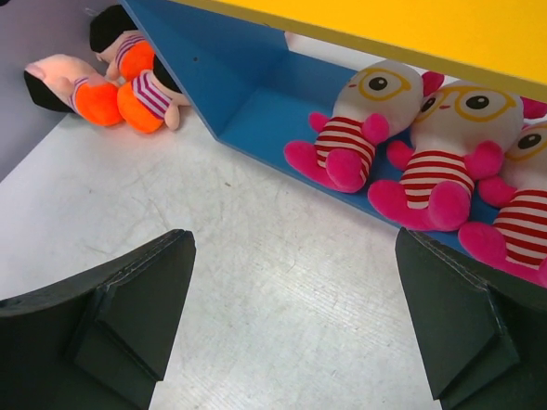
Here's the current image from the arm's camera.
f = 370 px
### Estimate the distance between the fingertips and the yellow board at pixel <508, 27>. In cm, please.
Around 16.6 centimetres.

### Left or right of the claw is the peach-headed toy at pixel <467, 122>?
Right.

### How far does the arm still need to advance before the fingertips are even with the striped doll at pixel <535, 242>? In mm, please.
Around 91 millimetres.

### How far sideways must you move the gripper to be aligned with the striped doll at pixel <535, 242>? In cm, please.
Right by 22.1 centimetres.

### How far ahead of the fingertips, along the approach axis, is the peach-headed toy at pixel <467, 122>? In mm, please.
Around 208 millimetres.

